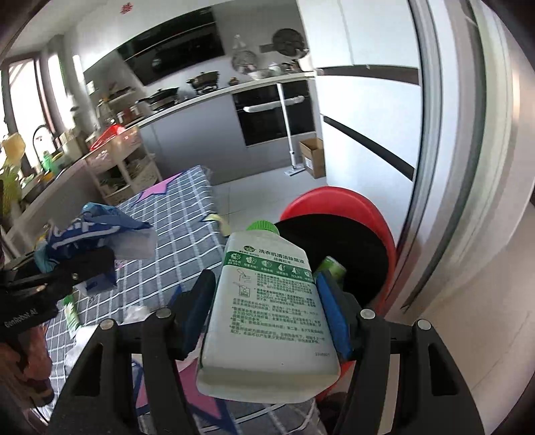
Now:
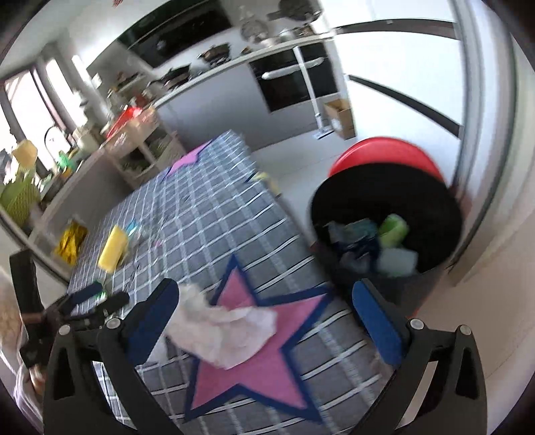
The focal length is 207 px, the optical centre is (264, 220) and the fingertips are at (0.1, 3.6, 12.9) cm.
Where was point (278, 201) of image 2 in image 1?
[224, 243]
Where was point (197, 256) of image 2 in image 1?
[151, 283]
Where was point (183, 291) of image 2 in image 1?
[136, 310]
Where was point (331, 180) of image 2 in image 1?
[281, 224]
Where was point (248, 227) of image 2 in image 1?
[195, 263]
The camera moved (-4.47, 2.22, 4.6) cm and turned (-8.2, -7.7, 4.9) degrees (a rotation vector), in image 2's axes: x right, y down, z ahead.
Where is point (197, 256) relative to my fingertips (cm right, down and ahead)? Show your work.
Match in image 1: (151, 283)
Lens distortion: too large to triangulate
Depth ≈ 31.2 cm
Right of the camera ≈ -10.6 cm
Down from the camera ≈ 5.7 cm
Offset = (right, down, depth) − fingertips = (-10.6, 5.7, 31.2) − (0.1, 3.6, 12.9) = (-10.7, 2.1, 18.3) cm
Between the fingers? no
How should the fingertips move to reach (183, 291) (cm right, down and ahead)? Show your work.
Match in image 1: (136, 310)
Lens distortion: too large to triangulate
Depth ≈ 23.2 cm
Right of the camera ≈ -10.0 cm
Down from the camera ≈ 8.8 cm
Offset = (right, down, depth) − fingertips = (-10.0, 8.8, 23.2) − (0.1, 3.6, 12.9) = (-10.1, 5.2, 10.3) cm
Between the fingers? no
